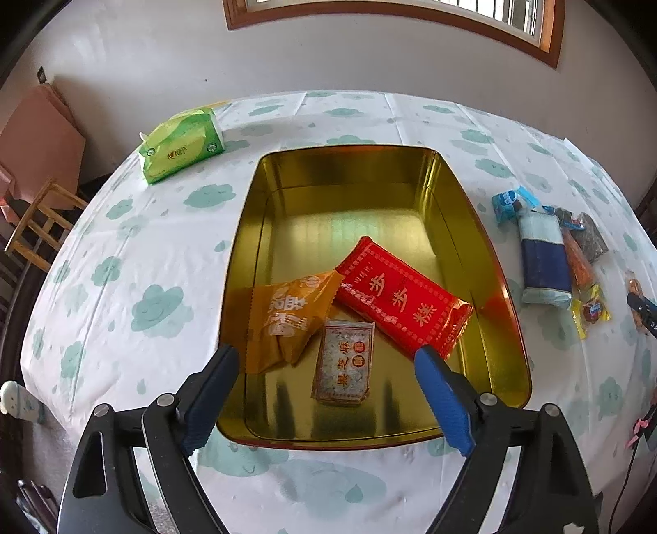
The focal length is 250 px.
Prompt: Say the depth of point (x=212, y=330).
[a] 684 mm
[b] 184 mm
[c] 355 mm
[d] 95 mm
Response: b

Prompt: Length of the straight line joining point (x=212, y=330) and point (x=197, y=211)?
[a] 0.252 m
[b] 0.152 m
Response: b

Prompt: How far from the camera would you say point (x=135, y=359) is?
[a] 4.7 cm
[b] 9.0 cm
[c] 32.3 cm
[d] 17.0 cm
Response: d

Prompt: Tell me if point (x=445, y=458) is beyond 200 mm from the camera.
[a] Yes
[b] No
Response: b

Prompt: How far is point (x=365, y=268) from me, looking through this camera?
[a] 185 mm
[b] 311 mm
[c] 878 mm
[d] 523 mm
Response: a

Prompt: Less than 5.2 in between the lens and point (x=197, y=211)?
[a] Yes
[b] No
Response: b

